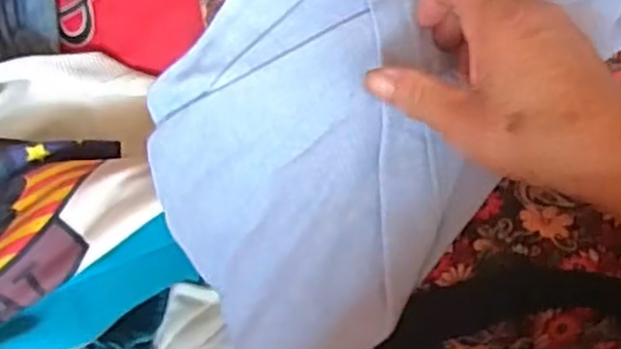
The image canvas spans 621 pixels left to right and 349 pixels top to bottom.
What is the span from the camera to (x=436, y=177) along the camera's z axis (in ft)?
1.224

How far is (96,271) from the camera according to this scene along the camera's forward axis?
450 mm

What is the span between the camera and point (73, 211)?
45.6cm

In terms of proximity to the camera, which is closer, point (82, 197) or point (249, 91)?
point (249, 91)

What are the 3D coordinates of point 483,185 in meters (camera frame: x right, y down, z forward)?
(0.096, 0.006, 0.392)

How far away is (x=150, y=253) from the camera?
45.8 cm

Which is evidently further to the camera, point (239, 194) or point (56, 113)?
point (56, 113)

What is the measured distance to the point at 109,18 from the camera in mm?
548

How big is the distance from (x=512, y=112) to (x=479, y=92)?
2.0 centimetres

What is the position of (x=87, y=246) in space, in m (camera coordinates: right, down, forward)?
(-0.125, 0.040, 0.446)

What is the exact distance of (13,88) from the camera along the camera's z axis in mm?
547

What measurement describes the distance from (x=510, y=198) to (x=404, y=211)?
2.61 inches

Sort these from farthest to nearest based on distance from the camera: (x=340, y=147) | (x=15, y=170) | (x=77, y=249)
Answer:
(x=15, y=170) → (x=77, y=249) → (x=340, y=147)

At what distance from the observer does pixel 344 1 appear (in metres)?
0.365

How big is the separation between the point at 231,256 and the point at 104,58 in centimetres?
21.1

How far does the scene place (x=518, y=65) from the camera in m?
0.297

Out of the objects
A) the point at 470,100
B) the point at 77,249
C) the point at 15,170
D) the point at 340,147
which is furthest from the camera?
the point at 15,170

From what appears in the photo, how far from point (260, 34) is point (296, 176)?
2.97 inches

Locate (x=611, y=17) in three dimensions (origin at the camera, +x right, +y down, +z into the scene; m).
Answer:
(0.196, -0.102, 0.441)

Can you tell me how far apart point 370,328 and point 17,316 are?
0.206 metres

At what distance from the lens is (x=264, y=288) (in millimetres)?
404

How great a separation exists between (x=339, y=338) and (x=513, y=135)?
15.5cm

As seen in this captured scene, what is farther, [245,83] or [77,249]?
[77,249]
